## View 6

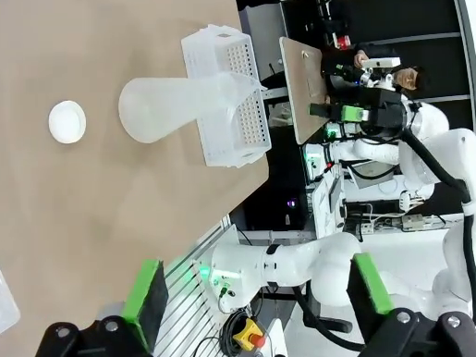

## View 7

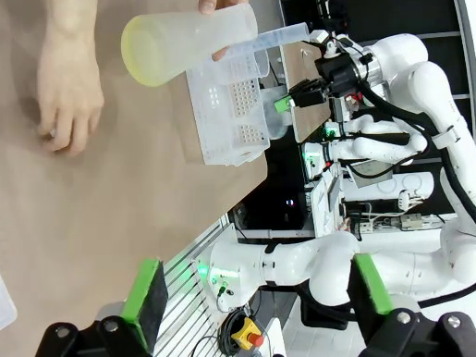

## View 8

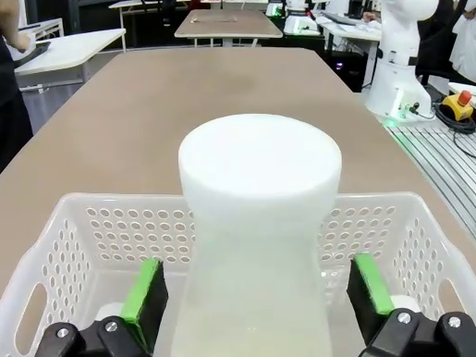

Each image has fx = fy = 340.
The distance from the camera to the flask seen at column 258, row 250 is 101 mm.
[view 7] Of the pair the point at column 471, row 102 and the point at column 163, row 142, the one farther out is the point at column 471, row 102.
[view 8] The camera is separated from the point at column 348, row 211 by 243 mm.
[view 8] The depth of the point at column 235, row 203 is 95 mm.
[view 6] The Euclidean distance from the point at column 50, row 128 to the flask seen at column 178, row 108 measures 182 mm.
